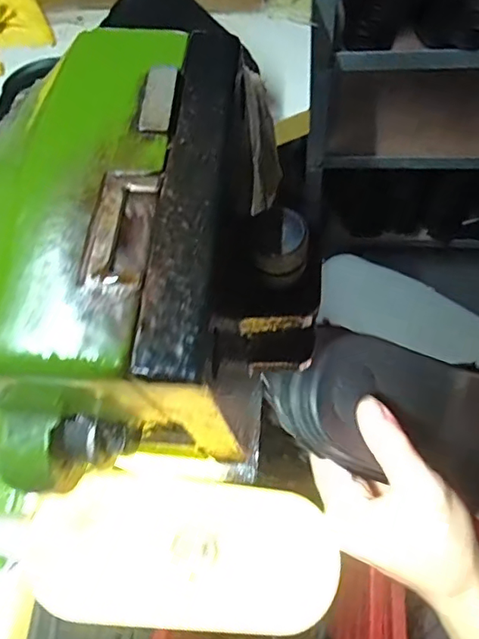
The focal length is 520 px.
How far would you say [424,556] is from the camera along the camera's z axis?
0.283 m

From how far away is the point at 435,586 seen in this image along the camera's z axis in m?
0.287

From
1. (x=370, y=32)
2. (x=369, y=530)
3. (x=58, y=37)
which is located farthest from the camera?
(x=370, y=32)

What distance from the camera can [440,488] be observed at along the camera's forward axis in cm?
28.1

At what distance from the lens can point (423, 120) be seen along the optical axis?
908mm

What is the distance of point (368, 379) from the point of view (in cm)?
30.3

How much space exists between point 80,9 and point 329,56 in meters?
0.344

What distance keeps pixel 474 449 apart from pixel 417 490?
146 mm

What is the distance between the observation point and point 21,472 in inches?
4.38

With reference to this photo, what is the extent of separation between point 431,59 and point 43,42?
51.9 centimetres

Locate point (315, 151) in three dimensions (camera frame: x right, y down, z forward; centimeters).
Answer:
(13.6, -30.1, 90.8)

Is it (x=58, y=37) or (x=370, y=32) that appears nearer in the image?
(x=58, y=37)

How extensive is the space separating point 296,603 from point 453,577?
189mm

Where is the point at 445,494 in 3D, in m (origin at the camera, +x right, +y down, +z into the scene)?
(0.109, 0.091, 0.280)

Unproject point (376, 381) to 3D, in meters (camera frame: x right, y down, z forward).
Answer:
(0.080, 0.035, 0.306)

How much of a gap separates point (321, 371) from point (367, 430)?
4.3 centimetres

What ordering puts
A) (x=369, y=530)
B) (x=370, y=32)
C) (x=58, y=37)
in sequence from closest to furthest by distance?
(x=369, y=530) → (x=58, y=37) → (x=370, y=32)

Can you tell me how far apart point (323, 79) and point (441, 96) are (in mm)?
229

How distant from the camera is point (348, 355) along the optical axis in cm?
28.8

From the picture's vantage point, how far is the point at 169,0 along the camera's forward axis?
600 mm

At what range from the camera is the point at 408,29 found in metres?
0.698
